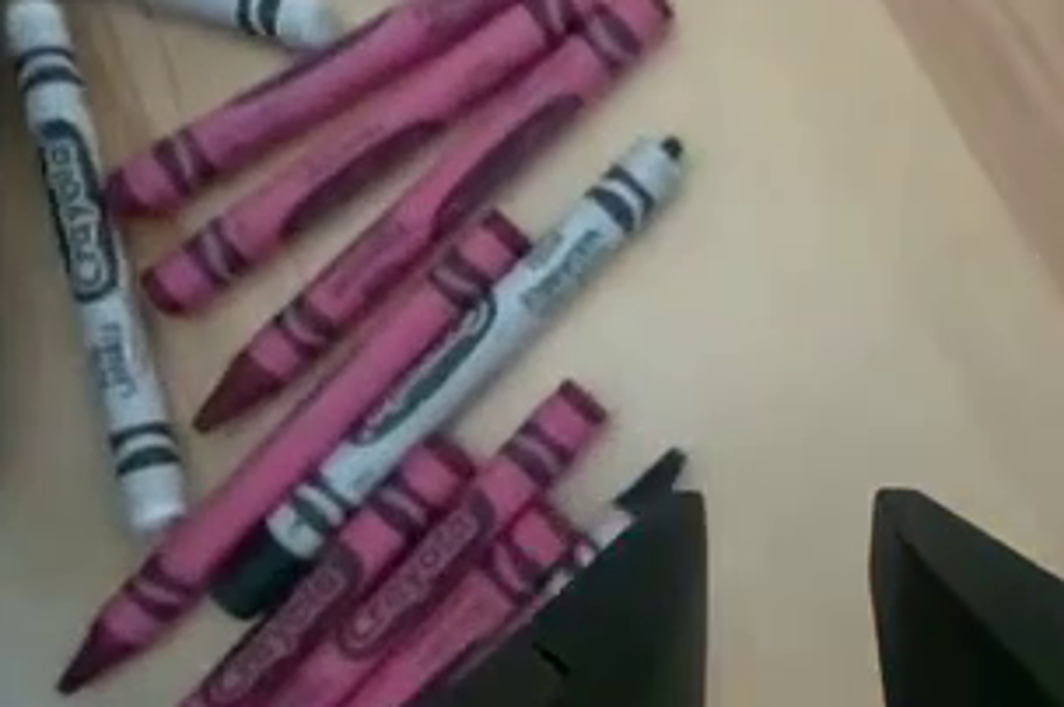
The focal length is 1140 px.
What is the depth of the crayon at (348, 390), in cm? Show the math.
Actual span ≈ 9.1 cm
Edge pixels: (65, 692), (509, 220)
Apparent span = √((509 - 65)² + (692 - 220)²) = 648 px
Distance = focal length · actual span / apparent span = 1140 · 9.1 / 648 = 16.0 cm
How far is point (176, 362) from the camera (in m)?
0.17
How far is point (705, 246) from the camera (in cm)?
16.7
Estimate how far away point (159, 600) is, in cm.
15.8
